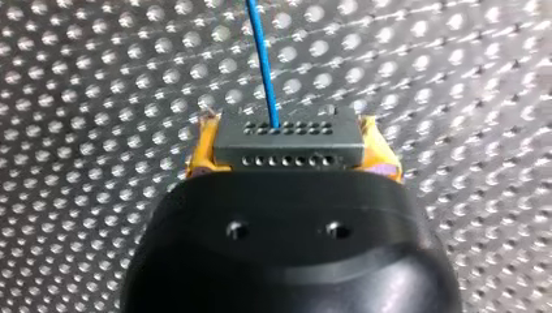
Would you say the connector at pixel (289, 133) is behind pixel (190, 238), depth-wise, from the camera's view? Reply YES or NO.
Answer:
YES
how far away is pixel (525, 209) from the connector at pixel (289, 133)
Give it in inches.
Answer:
~8.5in
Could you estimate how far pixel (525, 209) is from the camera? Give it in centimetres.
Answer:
~25.8cm
